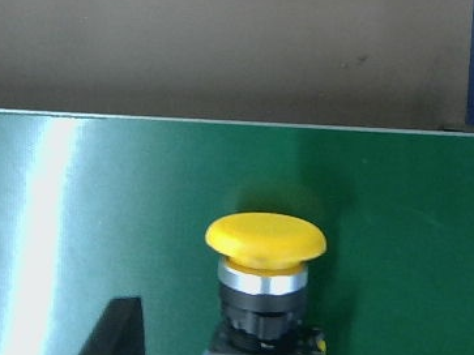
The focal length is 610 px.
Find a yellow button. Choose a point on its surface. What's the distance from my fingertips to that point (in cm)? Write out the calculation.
Where the fingertips would meet: pixel (324, 308), depth: about 16.0 cm
Yellow button: pixel (267, 243), depth: about 20.3 cm
Forward = object depth - fingertip depth = 20.3 - 16.0 = 4.3 cm
Right of the fingertips: about -1.6 cm
Down from the fingertips: about -0.6 cm
Straight-line distance = sqrt(forward^2 + right^2 + down^2) = sqrt(4.3^2 + (-1.6)^2 + (-0.6)^2) = 4.6 cm
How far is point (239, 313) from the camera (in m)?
0.20
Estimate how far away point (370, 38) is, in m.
0.29
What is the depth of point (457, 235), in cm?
21.7
